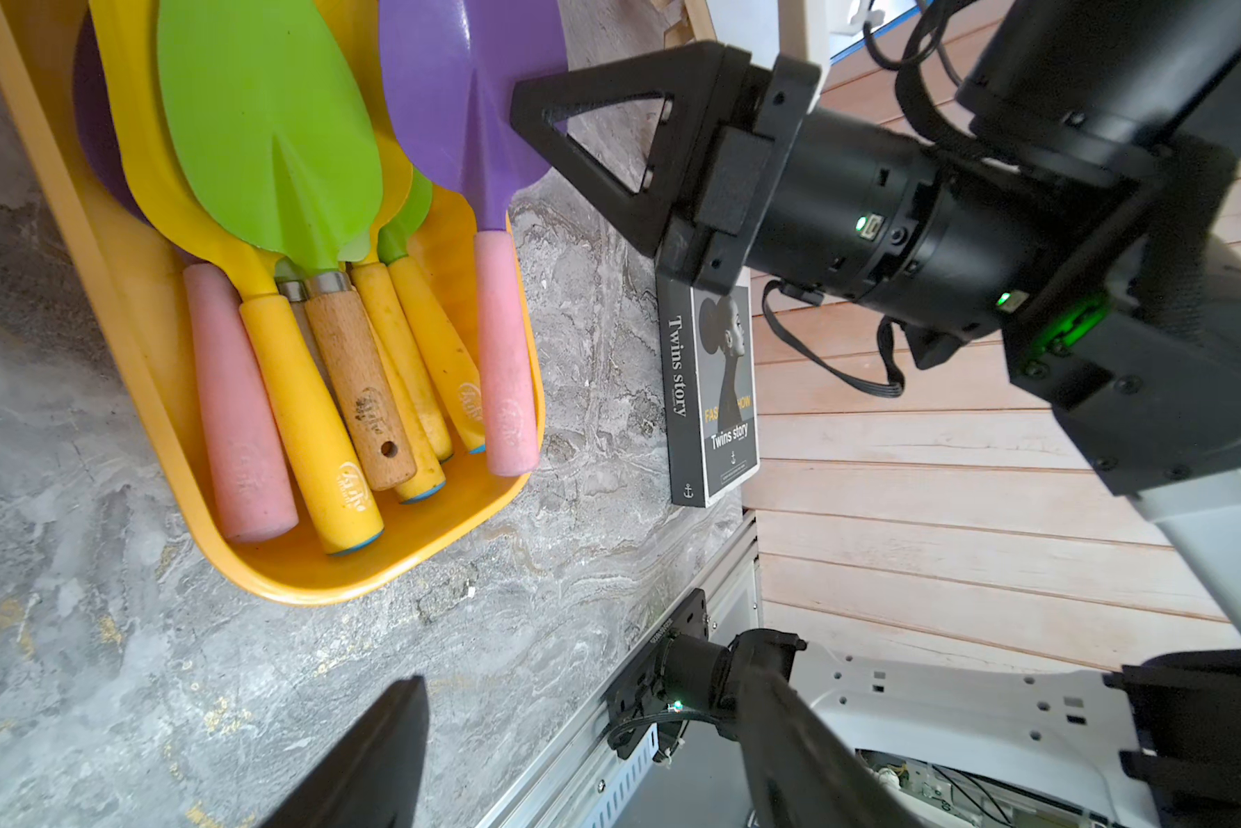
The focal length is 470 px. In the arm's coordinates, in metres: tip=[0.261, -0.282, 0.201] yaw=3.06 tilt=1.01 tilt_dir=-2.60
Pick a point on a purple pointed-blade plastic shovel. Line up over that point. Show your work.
Purple pointed-blade plastic shovel: pixel (459, 50)
Going straight down, the gripper lands at: (321, 588)
Gap right in the picture ≈ 0.022 m
Gap up in the picture ≈ 0.178 m
Picture right, in the arm's axes = (cos(yaw), sin(yaw)) = (cos(3.06), sin(3.06)) = (-0.997, 0.082)
Picture up, in the arm's axes = (-sin(yaw), cos(yaw)) = (-0.082, -0.997)
Move = gap right · picture right + gap up · picture up = 0.022 · (-0.997, 0.082) + 0.178 · (-0.082, -0.997) = (-0.037, -0.176) m
Target = tip + move = (0.261, -0.282) + (-0.037, -0.176) = (0.224, -0.458) m
Length of the move = √((-0.037)² + (-0.176)²) = 0.180 m
Lined up before the move (within 0.02 m)? 0.180 ≥ 0.02, so no
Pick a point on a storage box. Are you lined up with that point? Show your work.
Storage box: pixel (126, 259)
Going straight down, the gripper lands at: (321, 588)
Gap right in the picture ≈ -0.046 m
Gap up in the picture ≈ 0.113 m
Picture right, in the arm's axes = (cos(yaw), sin(yaw)) = (cos(3.06), sin(3.06)) = (-0.997, 0.082)
Picture up, in the arm's axes = (-sin(yaw), cos(yaw)) = (-0.082, -0.997)
Move = gap right · picture right + gap up · picture up = -0.046 · (-0.997, 0.082) + 0.113 · (-0.082, -0.997) = (0.037, -0.116) m
Target = tip + move = (0.261, -0.282) + (0.037, -0.116) = (0.298, -0.398) m
Length of the move = √(0.037² + (-0.116)²) = 0.122 m
Lined up (within 0.02 m)? 0.122 ≥ 0.02, so no
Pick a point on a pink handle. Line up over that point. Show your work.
Pink handle: pixel (251, 482)
Going straight down, the gripper lands at: (321, 588)
Gap right in the picture ≈ -0.015 m
Gap up in the picture ≈ 0.036 m
Picture right, in the arm's axes = (cos(yaw), sin(yaw)) = (cos(3.06), sin(3.06)) = (-0.997, 0.082)
Picture up, in the arm's axes = (-sin(yaw), cos(yaw)) = (-0.082, -0.997)
Move = gap right · picture right + gap up · picture up = -0.015 · (-0.997, 0.082) + 0.036 · (-0.082, -0.997) = (0.012, -0.037) m
Target = tip + move = (0.261, -0.282) + (0.012, -0.037) = (0.273, -0.319) m
Length of the move = √(0.012² + (-0.037)²) = 0.039 m
Lined up before the move (within 0.02 m)? 0.039 ≥ 0.02, so no
